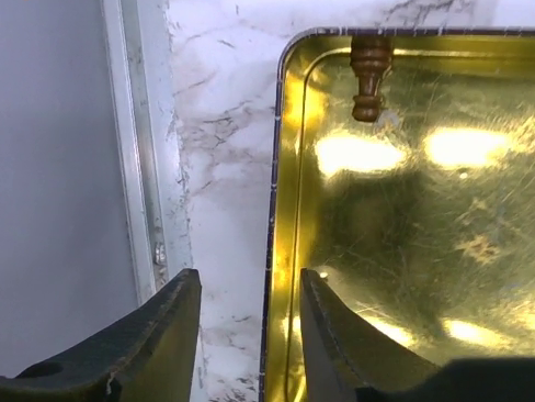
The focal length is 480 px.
L/R offset from the fingertips to the gold tin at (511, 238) (centimetres; positive means left)	-10.5
TCP to the gold tin along tool axis (centimetres)	3.6
